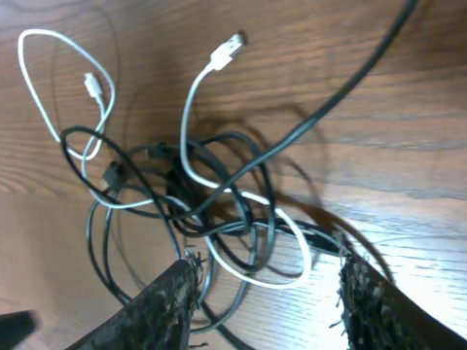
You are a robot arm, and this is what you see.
1. If the gripper moves 300mm in the direction it points, is it still short of the USB plug at 233,47, or not?
no
2. how much left or right till im lined up with the USB plug at 233,47
In mm, please. Leave out the unit. Use signs: + is right.
-19
3. Up-down offset from the TCP line to the USB plug at 233,47, per the wrist camera, in mm? Leave out the unit. Count up as positive.
60
